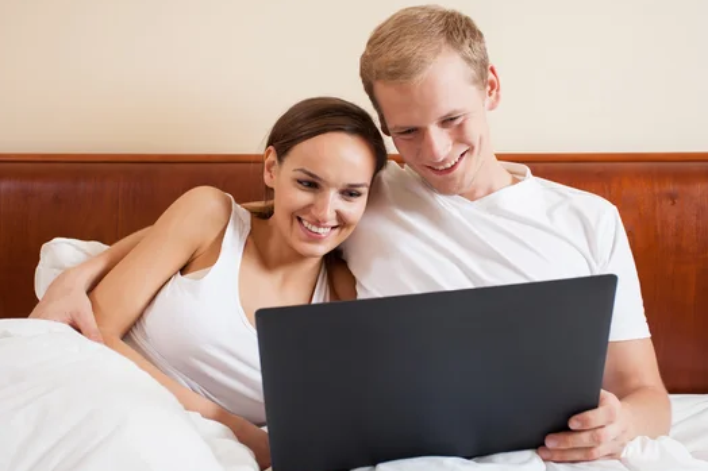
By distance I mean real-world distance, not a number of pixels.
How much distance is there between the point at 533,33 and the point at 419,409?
1.21m

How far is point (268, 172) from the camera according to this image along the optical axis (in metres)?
1.47

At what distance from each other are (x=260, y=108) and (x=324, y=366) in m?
1.08

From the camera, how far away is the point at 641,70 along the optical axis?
1950 mm

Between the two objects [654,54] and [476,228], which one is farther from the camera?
[654,54]

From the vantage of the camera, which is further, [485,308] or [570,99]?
[570,99]

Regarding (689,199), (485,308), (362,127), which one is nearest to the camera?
(485,308)

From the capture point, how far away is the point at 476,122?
4.55ft

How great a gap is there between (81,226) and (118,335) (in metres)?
0.52

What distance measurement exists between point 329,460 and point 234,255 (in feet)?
1.66

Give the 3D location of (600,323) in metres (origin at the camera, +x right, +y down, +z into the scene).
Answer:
(0.34, 0.12, 1.05)

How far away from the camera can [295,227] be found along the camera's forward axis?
55.1 inches

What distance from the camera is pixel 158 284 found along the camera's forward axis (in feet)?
4.66

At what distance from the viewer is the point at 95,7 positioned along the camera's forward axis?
1.93 metres

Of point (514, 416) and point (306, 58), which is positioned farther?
point (306, 58)

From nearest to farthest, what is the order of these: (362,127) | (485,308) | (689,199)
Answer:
(485,308)
(362,127)
(689,199)

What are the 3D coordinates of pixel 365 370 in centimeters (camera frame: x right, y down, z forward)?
(2, 18, 101)

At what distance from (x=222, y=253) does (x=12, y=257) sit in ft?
2.24

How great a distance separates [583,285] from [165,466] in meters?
0.58

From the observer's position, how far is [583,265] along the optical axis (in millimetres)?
1456

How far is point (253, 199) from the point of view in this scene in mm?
1859

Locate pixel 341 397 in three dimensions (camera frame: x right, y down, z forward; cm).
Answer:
(-2, 22, 103)

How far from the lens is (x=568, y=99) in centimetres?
195
